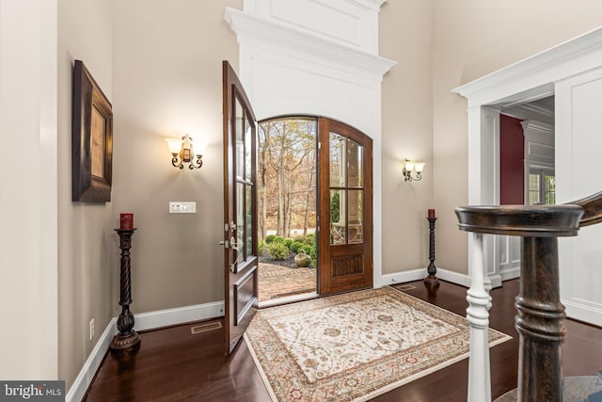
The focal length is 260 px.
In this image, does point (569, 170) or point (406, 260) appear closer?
point (569, 170)

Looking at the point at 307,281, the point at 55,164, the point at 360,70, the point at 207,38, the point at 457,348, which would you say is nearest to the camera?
the point at 55,164

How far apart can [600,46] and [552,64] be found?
14.9 inches

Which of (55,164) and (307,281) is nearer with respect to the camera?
(55,164)

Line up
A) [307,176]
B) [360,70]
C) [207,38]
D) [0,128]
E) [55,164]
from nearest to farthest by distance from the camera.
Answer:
[0,128], [55,164], [207,38], [360,70], [307,176]

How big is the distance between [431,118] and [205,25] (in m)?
3.57

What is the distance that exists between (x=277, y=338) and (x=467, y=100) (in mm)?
4092

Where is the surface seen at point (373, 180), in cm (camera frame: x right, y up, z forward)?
(105, 30, 381)

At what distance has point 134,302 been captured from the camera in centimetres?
254

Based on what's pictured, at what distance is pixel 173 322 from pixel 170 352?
512mm

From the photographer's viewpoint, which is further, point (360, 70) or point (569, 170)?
point (360, 70)

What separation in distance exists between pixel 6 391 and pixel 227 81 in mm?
2118

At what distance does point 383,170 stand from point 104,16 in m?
3.53

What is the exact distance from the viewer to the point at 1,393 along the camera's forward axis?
3.79 feet

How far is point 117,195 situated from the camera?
251cm

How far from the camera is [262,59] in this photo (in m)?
3.10

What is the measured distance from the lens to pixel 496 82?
3.46 meters

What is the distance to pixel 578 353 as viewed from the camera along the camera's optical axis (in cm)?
219

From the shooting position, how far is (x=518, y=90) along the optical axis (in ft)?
10.8

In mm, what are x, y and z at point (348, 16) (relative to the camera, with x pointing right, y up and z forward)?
(662, 2568, 3680)

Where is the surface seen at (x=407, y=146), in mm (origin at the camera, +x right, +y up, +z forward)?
(1672, 854, 4137)

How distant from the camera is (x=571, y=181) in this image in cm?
291

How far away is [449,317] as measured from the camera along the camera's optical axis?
2.78 m
